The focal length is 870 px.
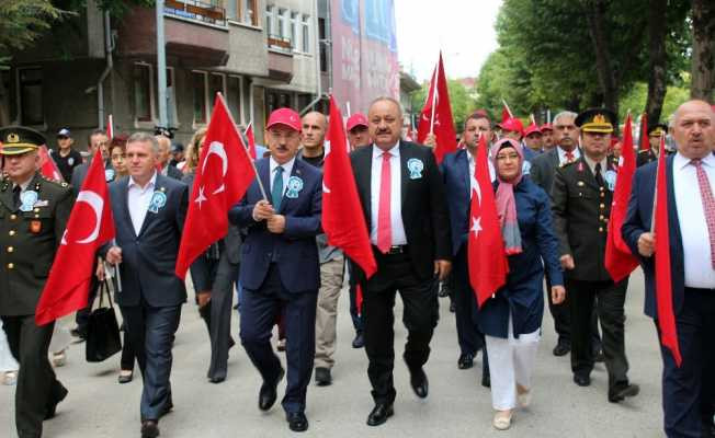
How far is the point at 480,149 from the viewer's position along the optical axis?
6.07m

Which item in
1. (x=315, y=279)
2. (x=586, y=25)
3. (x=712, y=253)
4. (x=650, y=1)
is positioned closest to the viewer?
(x=712, y=253)

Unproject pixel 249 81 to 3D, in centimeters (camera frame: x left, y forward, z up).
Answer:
(403, 3228, 513)

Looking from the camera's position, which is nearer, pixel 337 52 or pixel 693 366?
pixel 693 366

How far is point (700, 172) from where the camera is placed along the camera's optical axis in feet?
15.6

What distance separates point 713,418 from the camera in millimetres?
5211

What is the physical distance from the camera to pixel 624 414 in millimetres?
5988

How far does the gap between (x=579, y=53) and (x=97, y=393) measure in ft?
79.9

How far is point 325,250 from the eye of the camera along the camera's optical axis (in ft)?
25.0

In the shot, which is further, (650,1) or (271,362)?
(650,1)

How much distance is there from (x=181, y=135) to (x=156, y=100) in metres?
1.74

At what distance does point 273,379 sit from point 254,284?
0.80 meters

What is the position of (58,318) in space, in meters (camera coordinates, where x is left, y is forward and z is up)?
(1.94, 5.63, -0.65)

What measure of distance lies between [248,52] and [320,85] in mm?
10307

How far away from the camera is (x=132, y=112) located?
25266 millimetres

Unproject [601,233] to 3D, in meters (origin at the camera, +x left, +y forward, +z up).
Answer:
(-1.91, 6.76, -0.12)

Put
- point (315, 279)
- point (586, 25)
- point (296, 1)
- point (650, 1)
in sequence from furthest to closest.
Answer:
point (296, 1), point (586, 25), point (650, 1), point (315, 279)

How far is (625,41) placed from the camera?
85.6 feet

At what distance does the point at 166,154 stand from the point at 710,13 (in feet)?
38.3

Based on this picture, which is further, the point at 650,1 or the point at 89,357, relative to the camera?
the point at 650,1

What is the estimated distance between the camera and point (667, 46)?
27.2m

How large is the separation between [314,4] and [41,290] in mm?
35020

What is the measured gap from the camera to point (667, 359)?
15.8 feet
